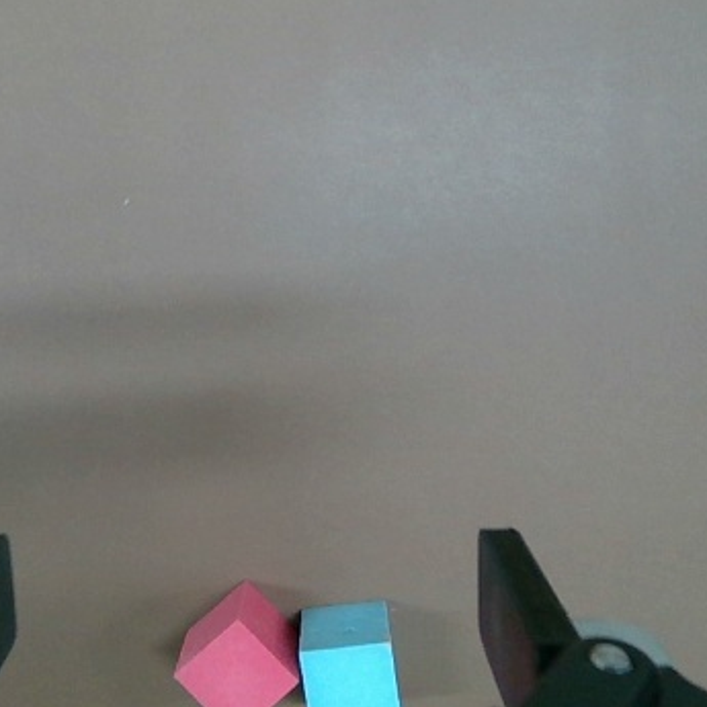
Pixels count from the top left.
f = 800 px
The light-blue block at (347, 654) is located 412 mm from the end effector's fingertips.
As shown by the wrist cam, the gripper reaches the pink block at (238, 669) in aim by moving down.
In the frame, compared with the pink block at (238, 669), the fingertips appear higher.
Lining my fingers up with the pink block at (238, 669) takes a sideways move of 26 mm to the left.
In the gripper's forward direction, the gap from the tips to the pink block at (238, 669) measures 328 mm.
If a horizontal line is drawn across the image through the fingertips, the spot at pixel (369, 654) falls below it.
